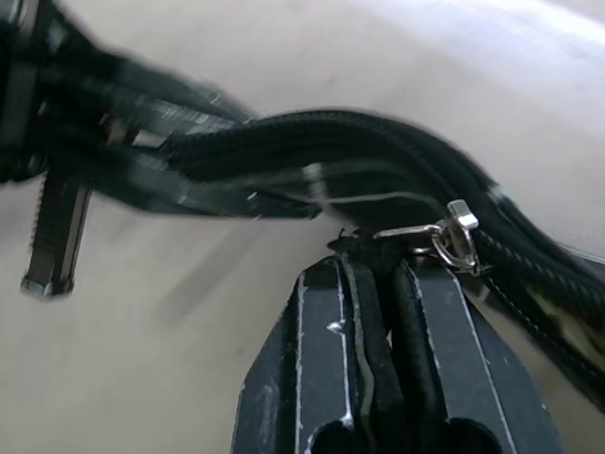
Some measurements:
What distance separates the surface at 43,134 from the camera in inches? 5.3 inches
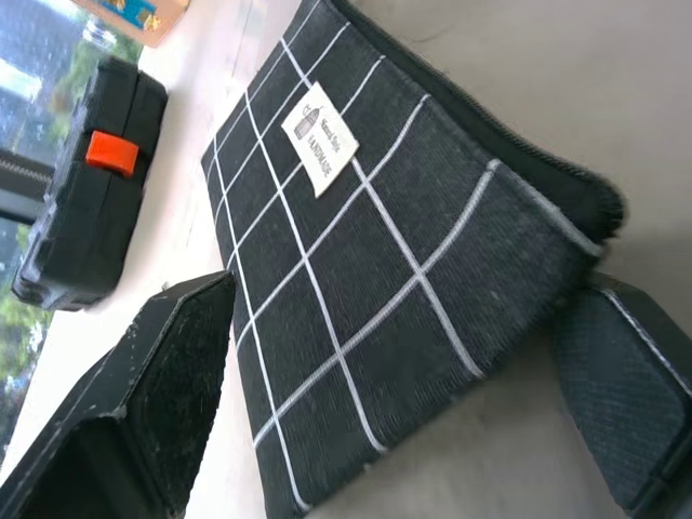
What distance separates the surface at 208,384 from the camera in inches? 3.2 inches
